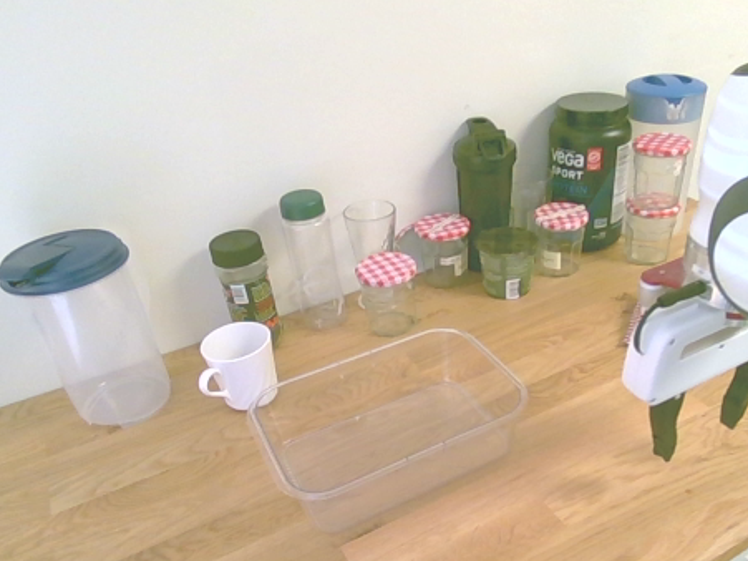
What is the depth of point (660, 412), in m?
0.589
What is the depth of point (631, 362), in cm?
53.7
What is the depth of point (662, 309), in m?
0.511
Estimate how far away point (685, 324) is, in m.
0.509
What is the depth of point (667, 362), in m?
0.523
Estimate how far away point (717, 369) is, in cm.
56.1
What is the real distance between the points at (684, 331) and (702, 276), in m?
0.045
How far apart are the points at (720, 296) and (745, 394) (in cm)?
15.9
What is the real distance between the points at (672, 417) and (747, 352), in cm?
8.4
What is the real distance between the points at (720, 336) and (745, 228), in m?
0.190
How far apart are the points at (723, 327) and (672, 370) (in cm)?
5.8
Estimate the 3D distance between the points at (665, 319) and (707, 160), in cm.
12.0
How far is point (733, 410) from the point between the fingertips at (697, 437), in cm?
4.4
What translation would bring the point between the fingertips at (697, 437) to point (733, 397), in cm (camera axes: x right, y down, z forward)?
3.4, -3.9, -0.5
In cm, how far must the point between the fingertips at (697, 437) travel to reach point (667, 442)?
5.8
